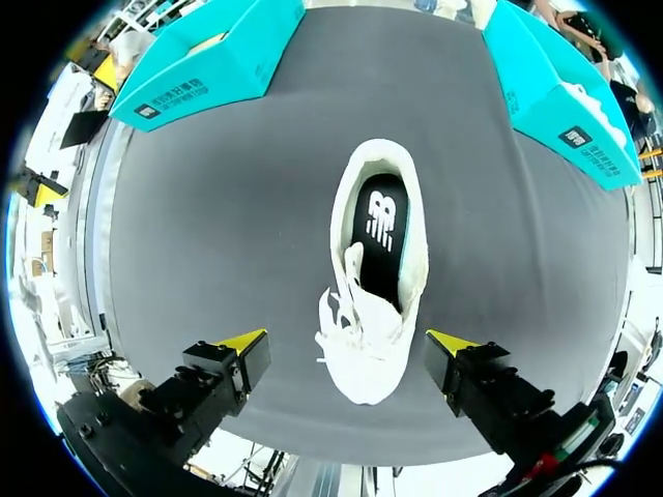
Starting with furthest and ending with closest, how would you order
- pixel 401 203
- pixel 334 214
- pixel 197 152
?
pixel 197 152, pixel 401 203, pixel 334 214

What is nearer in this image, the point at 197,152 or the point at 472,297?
the point at 472,297

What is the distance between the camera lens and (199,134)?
0.274m

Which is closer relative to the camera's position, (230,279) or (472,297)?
(472,297)

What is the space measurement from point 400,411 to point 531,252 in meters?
0.316

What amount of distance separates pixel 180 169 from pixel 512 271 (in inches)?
22.09

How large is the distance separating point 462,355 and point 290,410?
0.333 m

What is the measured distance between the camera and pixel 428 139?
24.7cm

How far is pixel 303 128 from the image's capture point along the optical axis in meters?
0.260

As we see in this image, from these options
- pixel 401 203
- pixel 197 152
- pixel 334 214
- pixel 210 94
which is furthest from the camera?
pixel 197 152

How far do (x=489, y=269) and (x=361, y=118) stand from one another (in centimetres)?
26.7

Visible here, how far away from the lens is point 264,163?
0.266 meters

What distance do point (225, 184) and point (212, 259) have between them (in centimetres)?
11.2

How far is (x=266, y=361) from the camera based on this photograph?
9.8 cm

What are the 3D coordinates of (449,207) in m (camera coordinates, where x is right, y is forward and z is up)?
(0.128, 0.249, 0.060)

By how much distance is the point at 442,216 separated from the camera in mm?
251

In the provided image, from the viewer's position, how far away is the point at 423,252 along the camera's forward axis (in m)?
0.162

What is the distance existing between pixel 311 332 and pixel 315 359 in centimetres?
4.2

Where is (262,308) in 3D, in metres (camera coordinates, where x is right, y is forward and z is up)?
(-0.116, 0.276, -0.073)

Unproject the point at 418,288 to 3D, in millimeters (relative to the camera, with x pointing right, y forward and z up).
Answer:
(50, 149, -24)

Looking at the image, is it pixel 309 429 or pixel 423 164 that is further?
pixel 309 429

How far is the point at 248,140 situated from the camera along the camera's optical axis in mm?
267

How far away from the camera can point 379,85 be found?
0.809 feet
